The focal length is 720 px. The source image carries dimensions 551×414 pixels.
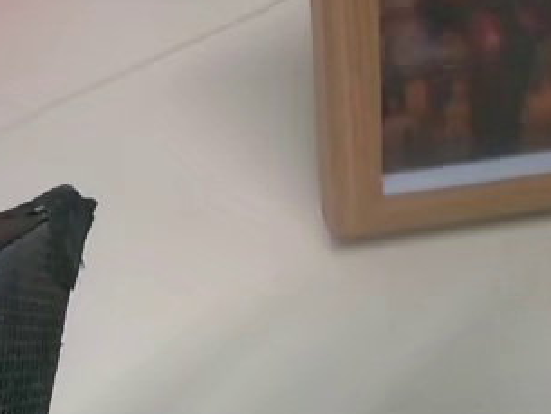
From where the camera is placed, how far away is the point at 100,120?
293mm

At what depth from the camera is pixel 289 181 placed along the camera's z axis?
0.853ft

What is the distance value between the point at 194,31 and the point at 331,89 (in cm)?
13.7

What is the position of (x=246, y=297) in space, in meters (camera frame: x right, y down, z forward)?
(-0.009, 0.028, 0.229)

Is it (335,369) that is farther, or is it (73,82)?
(73,82)

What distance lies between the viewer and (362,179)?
22.2 centimetres

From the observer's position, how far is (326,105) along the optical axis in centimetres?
21.1

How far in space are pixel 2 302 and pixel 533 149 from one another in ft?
0.645

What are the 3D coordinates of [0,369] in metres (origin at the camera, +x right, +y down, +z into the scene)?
(-0.028, 0.017, 0.074)

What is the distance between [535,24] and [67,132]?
7.20 inches

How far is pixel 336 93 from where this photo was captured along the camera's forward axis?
20.7 centimetres

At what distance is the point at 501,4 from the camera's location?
0.673ft

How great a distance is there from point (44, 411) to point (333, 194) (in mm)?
152

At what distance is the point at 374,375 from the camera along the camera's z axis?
8.21 inches

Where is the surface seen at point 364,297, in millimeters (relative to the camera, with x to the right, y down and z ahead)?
(28, 28, 227)

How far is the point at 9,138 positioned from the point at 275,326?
0.472ft

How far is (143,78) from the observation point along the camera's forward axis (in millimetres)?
308

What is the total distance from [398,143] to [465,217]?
3.5 cm

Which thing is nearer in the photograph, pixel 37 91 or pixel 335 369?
pixel 335 369

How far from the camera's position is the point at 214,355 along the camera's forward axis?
0.712 feet
